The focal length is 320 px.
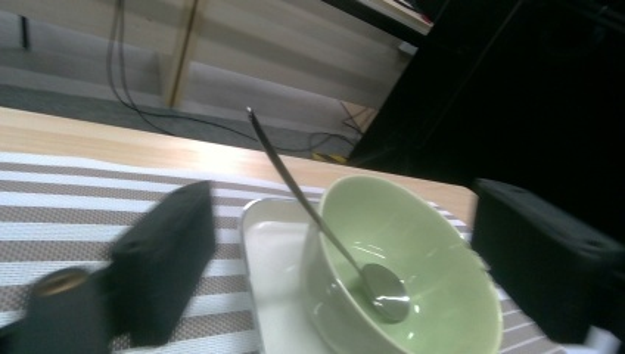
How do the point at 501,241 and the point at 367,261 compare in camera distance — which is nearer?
the point at 501,241

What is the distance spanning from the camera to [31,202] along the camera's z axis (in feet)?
0.560

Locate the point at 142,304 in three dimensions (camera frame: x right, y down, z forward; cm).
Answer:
(-3.2, 2.4, 5.9)

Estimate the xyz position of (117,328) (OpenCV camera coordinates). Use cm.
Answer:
(-3.7, 2.9, 6.0)

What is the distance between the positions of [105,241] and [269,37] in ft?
4.322

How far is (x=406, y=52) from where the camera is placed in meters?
1.648

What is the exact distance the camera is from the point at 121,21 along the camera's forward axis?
3.584 feet

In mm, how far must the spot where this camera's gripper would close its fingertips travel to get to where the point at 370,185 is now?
108

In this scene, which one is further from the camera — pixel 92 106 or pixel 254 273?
pixel 92 106

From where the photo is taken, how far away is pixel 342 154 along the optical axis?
185.6cm

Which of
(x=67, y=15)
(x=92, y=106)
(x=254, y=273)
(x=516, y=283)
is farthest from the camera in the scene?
(x=92, y=106)

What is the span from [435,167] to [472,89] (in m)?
0.342

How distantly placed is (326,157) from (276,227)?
152.6 centimetres

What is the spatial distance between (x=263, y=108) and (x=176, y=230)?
1773mm

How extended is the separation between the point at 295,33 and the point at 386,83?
0.641 metres

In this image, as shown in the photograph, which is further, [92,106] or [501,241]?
[92,106]

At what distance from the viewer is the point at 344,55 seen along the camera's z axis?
1532 mm

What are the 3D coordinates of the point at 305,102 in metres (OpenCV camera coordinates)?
(-0.037, -0.473, 2.048)

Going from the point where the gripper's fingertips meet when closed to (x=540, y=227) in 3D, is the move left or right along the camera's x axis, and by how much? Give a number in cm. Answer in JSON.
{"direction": "right", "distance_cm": 3.9}

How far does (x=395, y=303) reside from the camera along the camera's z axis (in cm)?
21.6

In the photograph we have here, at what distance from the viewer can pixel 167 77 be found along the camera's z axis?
4.421 ft

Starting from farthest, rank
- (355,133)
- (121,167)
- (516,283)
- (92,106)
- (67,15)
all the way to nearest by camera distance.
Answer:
(355,133) > (92,106) > (67,15) > (121,167) > (516,283)

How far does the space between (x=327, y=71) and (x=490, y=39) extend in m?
0.714

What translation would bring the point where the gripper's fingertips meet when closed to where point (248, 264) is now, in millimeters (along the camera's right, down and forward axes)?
(-49, 47, 80)

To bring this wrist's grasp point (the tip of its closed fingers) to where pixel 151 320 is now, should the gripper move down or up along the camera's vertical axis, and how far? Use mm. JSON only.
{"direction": "down", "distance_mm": 21}

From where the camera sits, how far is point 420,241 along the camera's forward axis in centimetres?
22.8

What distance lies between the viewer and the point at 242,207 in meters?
0.239
